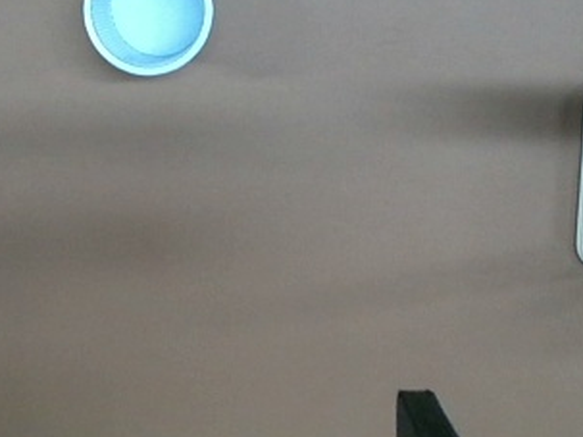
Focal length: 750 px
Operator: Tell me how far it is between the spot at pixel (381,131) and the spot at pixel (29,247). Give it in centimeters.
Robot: I get 32 centimeters.
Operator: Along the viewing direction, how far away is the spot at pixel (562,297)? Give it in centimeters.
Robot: Somewhere near 68 centimeters.
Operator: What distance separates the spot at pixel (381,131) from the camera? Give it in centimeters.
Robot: About 63 centimeters.
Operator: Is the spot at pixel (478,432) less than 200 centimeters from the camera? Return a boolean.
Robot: true
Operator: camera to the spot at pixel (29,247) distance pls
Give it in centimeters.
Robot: Estimated at 64 centimeters.
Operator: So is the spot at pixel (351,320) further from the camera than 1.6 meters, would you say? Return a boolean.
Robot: false
